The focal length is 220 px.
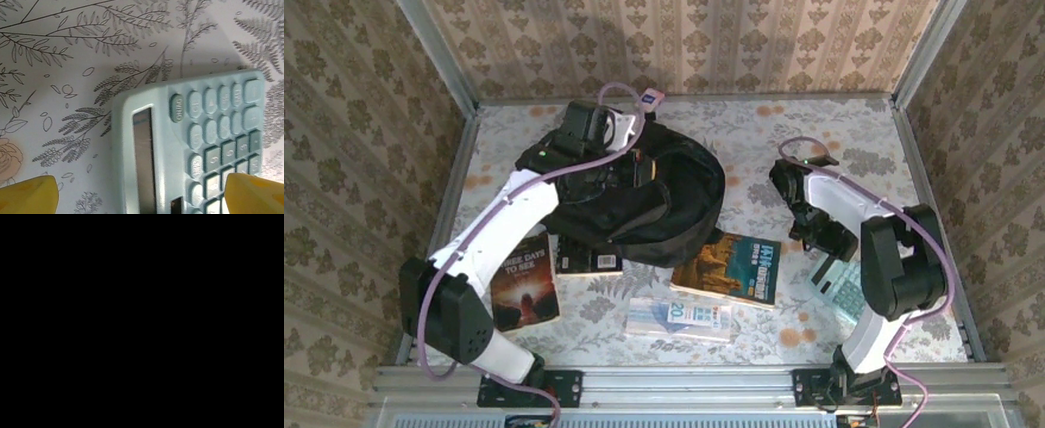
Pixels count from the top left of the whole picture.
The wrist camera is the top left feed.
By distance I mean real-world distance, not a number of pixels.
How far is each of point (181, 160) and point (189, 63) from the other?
7.0 cm

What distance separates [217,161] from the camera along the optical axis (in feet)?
0.53

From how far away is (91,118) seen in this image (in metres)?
0.14

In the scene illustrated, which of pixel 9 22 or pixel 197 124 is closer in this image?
pixel 9 22

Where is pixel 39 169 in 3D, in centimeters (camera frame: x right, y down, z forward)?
(-6.2, 3.8, 13.4)

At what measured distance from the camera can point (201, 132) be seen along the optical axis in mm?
149

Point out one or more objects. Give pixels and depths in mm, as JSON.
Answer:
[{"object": "pale teal calculator", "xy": [205, 152], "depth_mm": 155}]

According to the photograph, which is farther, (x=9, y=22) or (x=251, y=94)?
(x=251, y=94)

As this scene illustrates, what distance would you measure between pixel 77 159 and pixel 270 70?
0.595 ft

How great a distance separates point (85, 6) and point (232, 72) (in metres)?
0.11

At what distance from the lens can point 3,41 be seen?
0.11m

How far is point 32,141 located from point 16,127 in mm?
13

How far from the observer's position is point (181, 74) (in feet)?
0.53

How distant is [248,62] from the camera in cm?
18.7

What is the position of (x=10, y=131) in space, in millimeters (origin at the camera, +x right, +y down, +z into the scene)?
(-75, 14, 124)

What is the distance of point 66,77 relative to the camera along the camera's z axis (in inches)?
5.15

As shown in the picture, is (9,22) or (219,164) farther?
(219,164)

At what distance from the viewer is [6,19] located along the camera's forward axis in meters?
0.11
